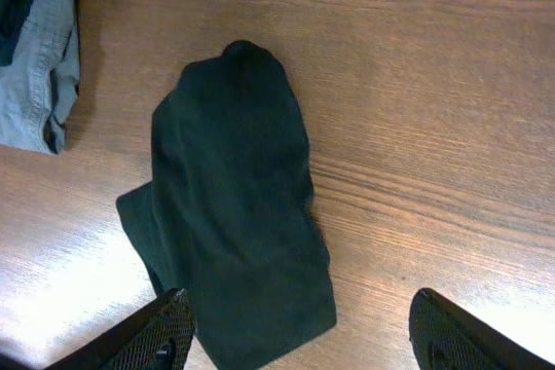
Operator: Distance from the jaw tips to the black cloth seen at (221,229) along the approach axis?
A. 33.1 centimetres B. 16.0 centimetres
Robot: B. 16.0 centimetres
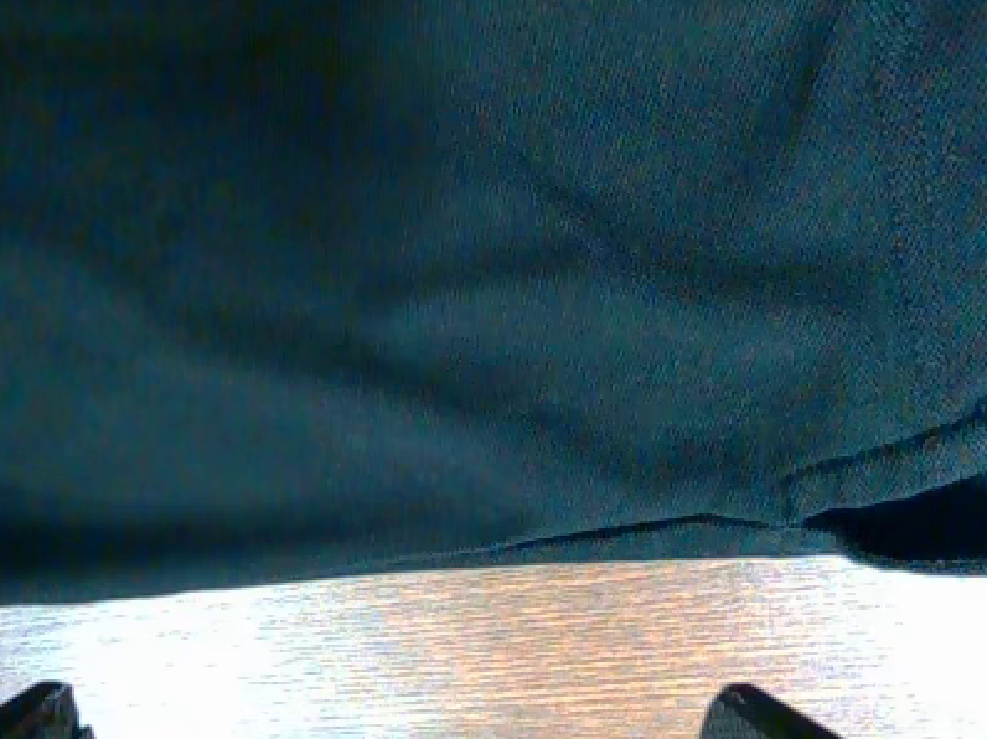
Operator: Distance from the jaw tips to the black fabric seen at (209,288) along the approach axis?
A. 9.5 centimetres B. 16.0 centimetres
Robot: A. 9.5 centimetres
